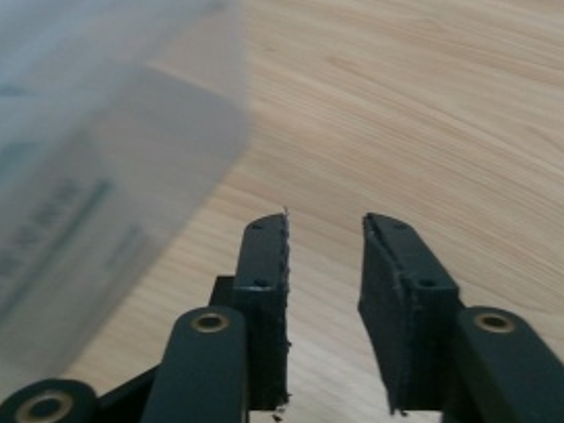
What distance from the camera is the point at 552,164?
21.7 cm

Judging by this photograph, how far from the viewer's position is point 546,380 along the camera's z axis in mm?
57

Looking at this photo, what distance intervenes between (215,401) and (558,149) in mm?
228

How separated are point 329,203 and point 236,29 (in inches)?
3.34

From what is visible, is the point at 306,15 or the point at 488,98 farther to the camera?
the point at 306,15

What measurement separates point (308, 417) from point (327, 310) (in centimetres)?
4.1

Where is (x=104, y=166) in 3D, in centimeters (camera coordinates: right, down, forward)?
(-5.5, -1.4, 14.1)

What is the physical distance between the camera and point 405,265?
0.269ft

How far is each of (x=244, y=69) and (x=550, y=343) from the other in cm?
16.5

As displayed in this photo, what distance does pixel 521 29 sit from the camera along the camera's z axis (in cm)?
27.3

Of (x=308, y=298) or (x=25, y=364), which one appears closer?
(x=25, y=364)

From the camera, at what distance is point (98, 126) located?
0.428 feet

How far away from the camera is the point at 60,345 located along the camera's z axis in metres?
0.163

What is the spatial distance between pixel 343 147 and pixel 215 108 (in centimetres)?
7.3

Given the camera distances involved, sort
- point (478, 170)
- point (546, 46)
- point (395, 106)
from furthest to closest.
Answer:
point (546, 46)
point (395, 106)
point (478, 170)

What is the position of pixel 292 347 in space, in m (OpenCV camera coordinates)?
(0.004, 0.053, 0.174)

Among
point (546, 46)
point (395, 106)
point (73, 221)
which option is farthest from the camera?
point (546, 46)

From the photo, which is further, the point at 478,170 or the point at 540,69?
the point at 540,69

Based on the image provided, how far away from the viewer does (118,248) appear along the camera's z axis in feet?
0.550

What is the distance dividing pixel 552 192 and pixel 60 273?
21.0 centimetres

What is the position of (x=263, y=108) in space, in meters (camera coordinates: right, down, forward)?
(-0.010, -0.056, 0.244)

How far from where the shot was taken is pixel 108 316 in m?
0.182

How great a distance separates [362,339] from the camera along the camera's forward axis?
0.572 feet
